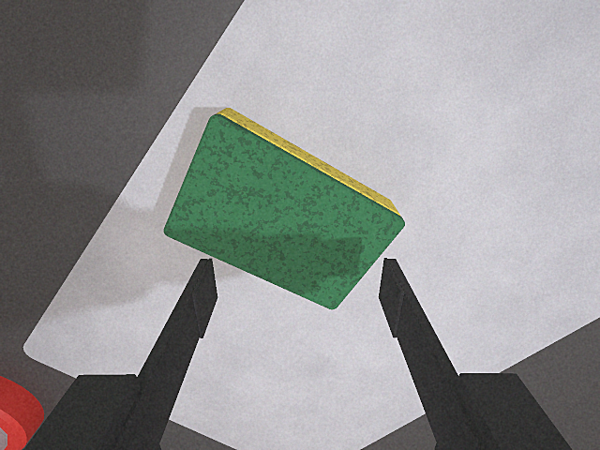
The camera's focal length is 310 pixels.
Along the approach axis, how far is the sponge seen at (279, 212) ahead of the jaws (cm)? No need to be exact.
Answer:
about 2cm
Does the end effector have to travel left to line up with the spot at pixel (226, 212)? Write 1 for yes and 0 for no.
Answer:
1
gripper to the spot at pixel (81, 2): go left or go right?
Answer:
left
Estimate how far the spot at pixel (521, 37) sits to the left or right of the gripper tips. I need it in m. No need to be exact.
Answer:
right by 0.10m
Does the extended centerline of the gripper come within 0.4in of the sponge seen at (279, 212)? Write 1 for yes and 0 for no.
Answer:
0
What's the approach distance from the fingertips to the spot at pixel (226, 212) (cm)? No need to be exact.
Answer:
about 2cm
